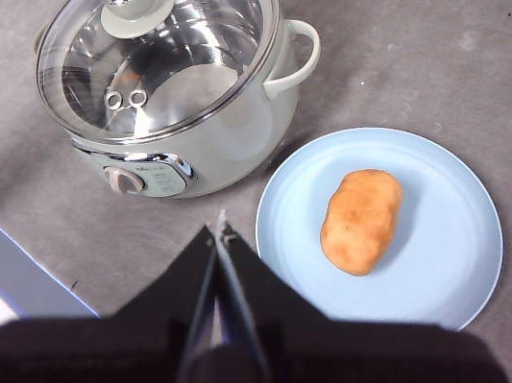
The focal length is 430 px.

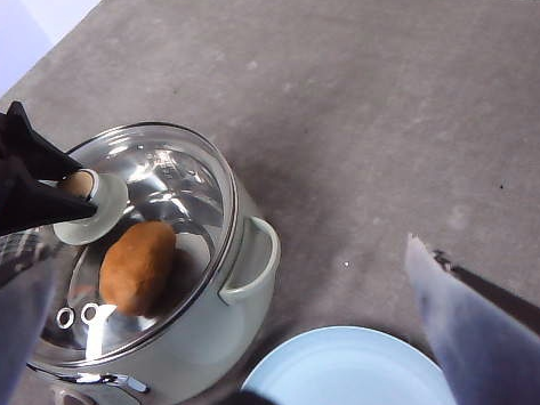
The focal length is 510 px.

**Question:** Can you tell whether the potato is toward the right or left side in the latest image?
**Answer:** left

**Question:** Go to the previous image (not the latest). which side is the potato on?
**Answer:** right

